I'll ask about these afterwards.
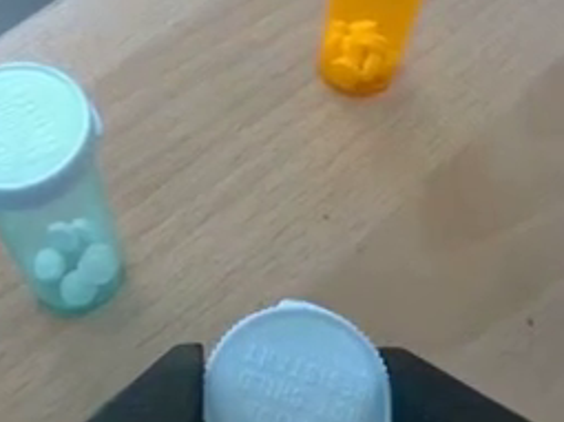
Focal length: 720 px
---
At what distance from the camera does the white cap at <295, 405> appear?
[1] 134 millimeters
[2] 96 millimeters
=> [2]
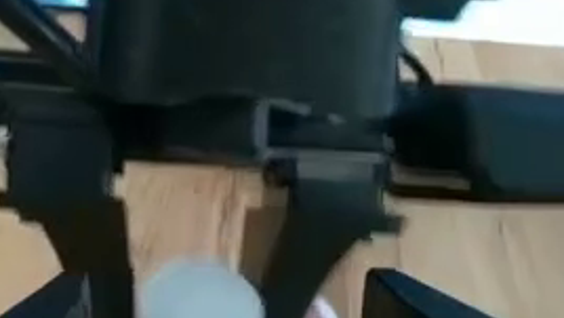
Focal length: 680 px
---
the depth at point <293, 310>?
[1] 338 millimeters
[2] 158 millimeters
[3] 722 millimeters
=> [2]
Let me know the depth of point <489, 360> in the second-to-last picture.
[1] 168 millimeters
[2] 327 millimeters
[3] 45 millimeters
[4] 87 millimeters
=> [1]
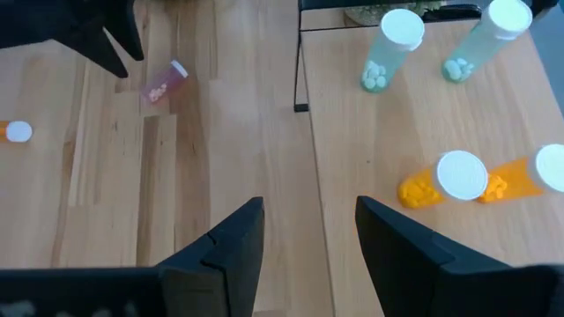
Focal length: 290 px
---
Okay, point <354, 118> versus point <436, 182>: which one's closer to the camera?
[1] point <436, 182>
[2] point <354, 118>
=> [1]
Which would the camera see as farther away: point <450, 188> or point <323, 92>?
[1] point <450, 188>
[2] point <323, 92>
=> [2]
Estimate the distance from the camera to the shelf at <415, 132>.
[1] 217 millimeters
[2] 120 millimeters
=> [1]
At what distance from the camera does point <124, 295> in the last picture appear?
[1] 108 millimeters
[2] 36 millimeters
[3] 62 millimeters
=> [2]
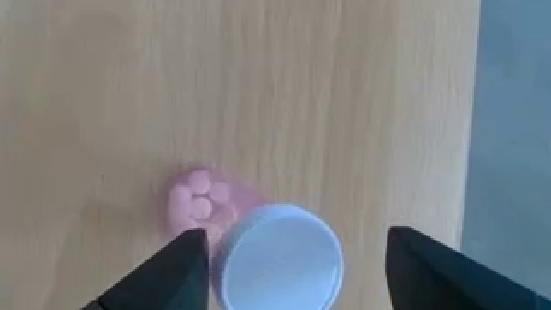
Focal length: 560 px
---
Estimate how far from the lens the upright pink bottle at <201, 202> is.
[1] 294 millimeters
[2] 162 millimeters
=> [2]
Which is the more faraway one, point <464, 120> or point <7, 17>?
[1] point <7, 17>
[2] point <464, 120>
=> [2]
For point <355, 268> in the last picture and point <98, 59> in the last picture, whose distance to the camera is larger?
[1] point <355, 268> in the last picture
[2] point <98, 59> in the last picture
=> [1]
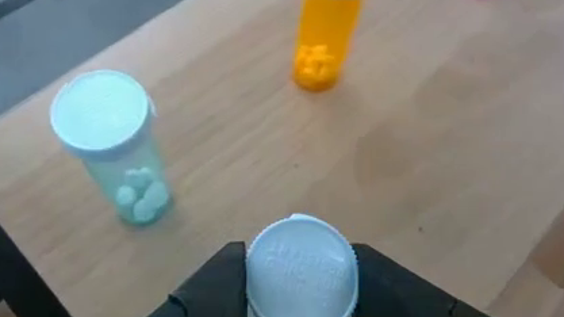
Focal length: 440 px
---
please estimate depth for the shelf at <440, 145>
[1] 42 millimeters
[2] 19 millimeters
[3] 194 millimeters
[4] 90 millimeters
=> [3]
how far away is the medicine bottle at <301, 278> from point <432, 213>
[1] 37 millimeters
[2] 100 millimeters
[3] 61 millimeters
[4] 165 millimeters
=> [2]
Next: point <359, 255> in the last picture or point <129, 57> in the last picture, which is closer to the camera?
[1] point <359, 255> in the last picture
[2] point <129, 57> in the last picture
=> [1]
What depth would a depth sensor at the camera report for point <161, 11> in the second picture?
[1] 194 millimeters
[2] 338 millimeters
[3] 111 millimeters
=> [3]
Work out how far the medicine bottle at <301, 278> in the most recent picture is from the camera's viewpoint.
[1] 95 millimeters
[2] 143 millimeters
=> [1]
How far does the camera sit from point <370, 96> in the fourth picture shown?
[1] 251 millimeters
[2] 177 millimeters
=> [2]
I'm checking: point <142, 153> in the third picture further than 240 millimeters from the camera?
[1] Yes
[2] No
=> [1]
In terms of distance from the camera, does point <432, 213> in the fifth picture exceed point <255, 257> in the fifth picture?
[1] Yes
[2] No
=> [1]
